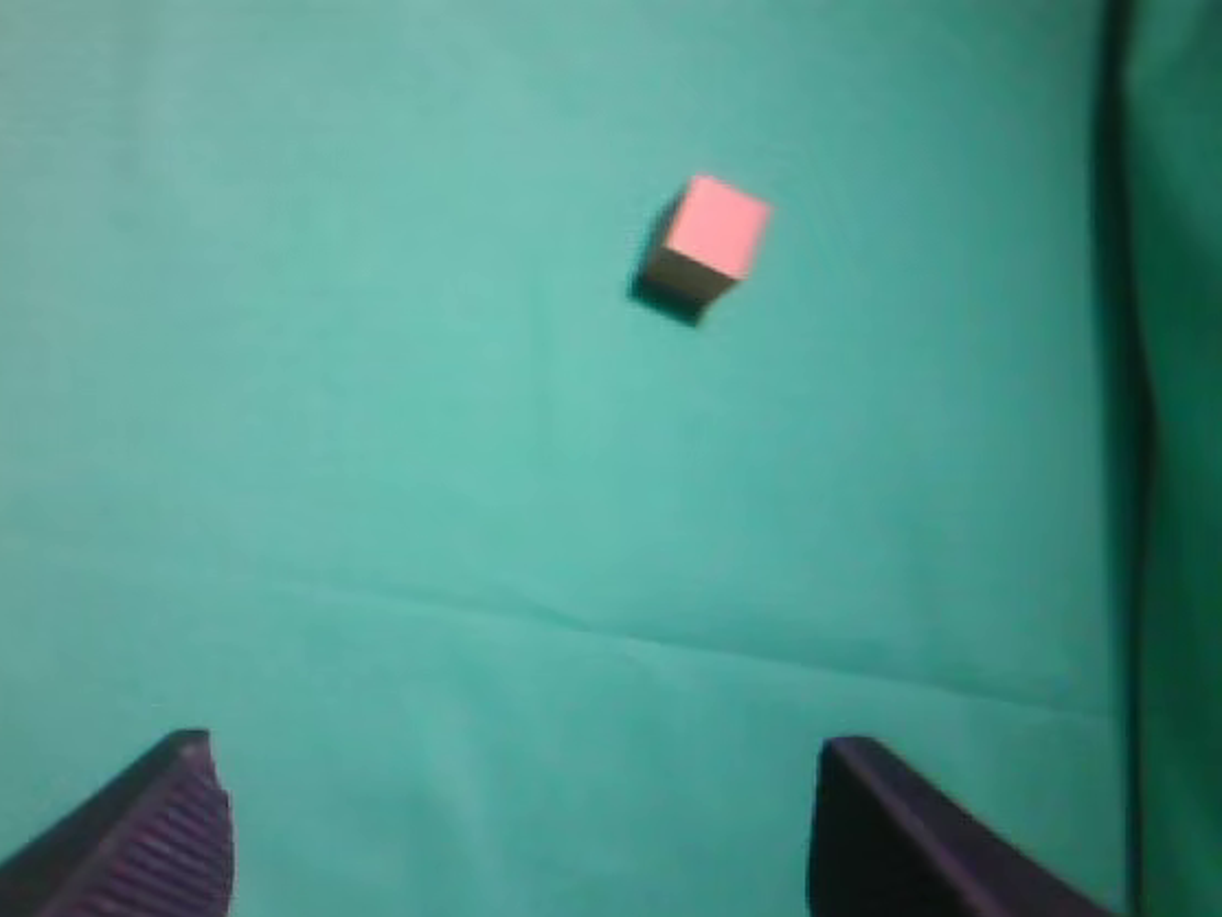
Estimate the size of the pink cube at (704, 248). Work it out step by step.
Actual size ~ 4.2 cm
Edge pixels: (681, 298), (733, 189)
Size in the image = sqrt((733 - 681)**2 + (298 - 189)**2) = 121 px
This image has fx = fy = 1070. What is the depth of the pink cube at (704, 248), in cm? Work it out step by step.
Depth = focal length * actual size / size in the image = 1070 * 4.2 / 121 = 37.1 cm
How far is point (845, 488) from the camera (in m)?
0.407
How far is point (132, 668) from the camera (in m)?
0.333
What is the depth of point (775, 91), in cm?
42.8
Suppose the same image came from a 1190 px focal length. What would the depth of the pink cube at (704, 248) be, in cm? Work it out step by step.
Depth = focal length * actual size / size in the image = 1190 * 4.2 / 121 = 41.3 cm
